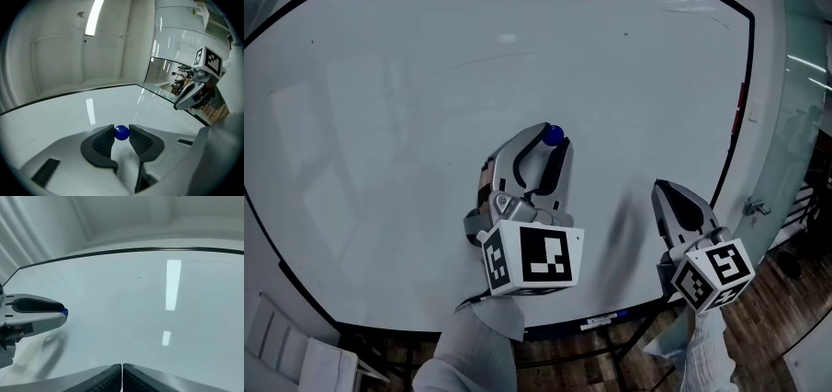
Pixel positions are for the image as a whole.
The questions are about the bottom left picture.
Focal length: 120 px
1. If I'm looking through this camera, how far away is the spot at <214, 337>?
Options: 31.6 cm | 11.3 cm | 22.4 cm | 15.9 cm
15.9 cm
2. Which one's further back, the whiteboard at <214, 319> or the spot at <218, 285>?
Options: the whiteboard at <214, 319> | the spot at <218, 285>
the spot at <218, 285>
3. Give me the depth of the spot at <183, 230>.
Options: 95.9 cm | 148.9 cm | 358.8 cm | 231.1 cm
148.9 cm
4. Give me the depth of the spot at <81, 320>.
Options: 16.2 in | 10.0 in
10.0 in
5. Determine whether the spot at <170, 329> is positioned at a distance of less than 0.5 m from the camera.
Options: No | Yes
Yes
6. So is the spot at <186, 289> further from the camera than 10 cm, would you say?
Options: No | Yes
Yes
